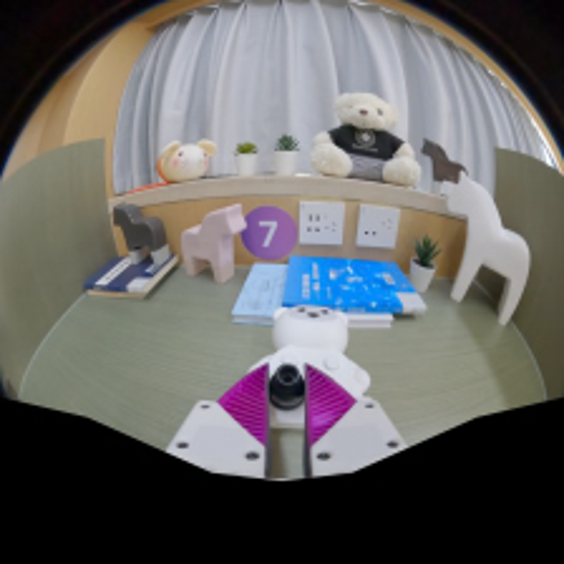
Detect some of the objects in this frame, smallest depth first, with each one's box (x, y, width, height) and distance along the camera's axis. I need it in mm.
1. white bear figurine: [272, 305, 75, 47]; 225 mm
2. plush toy head: [335, 93, 63, 38]; 340 mm
3. blue book: [282, 257, 144, 58]; 360 mm
4. small potted plant: [410, 234, 31, 58]; 368 mm
5. light blue booklet: [232, 262, 55, 63]; 369 mm
6. dark brown horse figurine: [420, 138, 48, 46]; 378 mm
7. pink horse figurine: [181, 204, 66, 78]; 384 mm
8. dark gray horse figurine: [113, 204, 58, 60]; 391 mm
9. white teddy bear: [312, 93, 108, 93]; 394 mm
10. dark blue book: [83, 257, 91, 35]; 395 mm
11. plush toy head: [156, 141, 61, 43]; 424 mm
12. small potted plant: [274, 133, 26, 43]; 432 mm
13. small potted plant: [234, 141, 23, 35]; 476 mm

